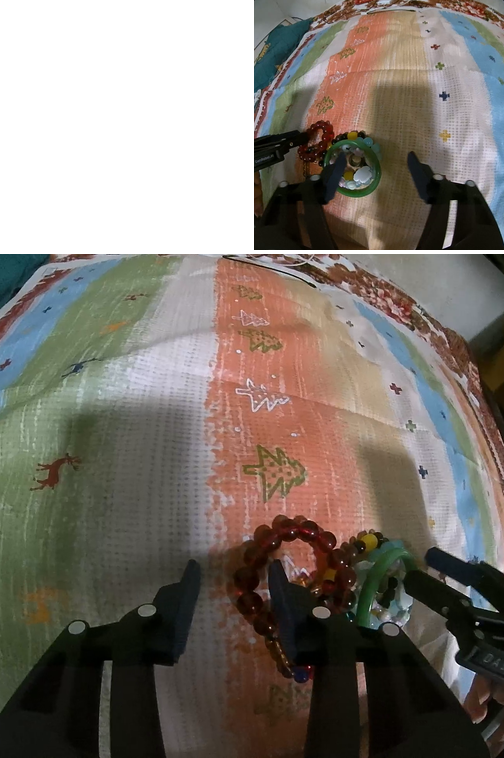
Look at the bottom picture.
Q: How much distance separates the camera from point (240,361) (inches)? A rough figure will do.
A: ~7 in
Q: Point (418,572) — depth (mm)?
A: ~126 mm
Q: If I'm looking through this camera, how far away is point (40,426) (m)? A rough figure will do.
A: ~0.10 m
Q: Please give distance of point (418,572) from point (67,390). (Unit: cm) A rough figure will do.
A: ~26 cm
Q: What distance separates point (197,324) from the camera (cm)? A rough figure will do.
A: ~18 cm
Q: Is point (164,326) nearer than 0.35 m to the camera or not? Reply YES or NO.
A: YES
